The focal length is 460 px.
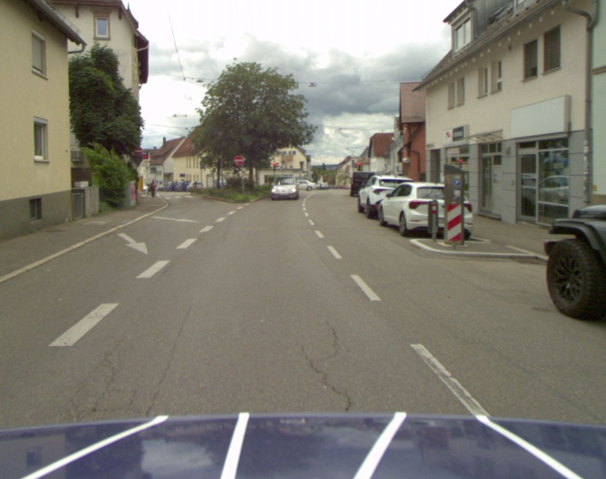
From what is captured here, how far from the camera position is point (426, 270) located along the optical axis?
351 inches

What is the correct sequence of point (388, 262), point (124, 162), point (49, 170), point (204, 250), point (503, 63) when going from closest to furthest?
point (388, 262) < point (204, 250) < point (49, 170) < point (503, 63) < point (124, 162)

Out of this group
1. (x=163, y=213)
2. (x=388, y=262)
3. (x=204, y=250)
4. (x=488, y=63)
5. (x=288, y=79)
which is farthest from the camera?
(x=288, y=79)

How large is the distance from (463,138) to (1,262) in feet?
56.5

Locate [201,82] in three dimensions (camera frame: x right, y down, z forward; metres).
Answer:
(-8.56, -12.95, 36.37)

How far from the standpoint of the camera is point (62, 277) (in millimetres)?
8182

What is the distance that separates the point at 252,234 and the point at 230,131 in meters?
23.8

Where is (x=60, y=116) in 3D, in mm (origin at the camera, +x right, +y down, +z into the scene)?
(-8924, -4460, 15495)

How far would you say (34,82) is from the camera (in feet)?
43.1

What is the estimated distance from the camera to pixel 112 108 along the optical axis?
2438 cm

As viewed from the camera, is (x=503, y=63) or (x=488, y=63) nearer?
(x=503, y=63)

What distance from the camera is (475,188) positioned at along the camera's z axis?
19.0 meters

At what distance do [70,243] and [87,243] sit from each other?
440 mm

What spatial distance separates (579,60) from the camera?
1194 centimetres

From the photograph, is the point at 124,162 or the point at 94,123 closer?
the point at 94,123

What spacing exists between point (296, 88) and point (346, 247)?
28193mm

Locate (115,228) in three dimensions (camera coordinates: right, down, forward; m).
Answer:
(-6.68, -0.37, 15.66)

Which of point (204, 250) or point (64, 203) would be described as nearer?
point (204, 250)

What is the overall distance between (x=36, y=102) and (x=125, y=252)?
6.88 meters

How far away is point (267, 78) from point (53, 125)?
899 inches

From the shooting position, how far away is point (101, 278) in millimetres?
7977

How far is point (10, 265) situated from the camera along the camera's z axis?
9.11m

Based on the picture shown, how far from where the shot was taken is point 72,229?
15428 millimetres
